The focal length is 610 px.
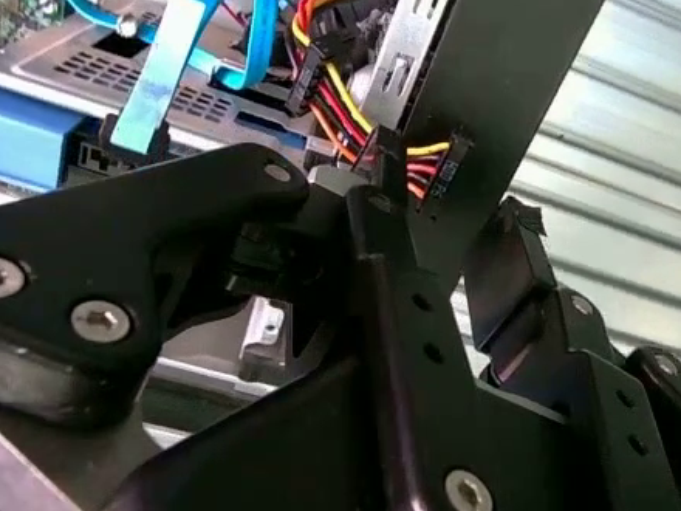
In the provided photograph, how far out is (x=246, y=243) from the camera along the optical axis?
4.26 inches

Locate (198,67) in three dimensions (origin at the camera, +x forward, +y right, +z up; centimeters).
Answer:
(25.4, -5.8, 7.7)

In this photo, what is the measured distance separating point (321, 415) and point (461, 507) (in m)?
0.02

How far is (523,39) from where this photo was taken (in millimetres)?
153

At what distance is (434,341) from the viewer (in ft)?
0.28

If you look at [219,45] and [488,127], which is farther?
[219,45]

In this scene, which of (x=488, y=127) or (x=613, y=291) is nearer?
(x=488, y=127)

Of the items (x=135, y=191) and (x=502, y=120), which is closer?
(x=135, y=191)

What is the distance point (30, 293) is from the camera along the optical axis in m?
0.07

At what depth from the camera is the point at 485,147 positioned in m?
0.17

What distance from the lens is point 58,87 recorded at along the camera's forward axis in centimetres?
19.7

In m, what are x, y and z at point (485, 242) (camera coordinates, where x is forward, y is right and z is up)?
(0.158, 0.038, 0.003)

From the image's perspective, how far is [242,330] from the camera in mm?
259

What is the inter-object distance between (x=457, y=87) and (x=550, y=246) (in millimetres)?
251

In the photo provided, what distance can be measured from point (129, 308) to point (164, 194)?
2.6cm

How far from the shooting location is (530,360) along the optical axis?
0.394 feet

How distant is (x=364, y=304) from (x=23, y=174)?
152mm
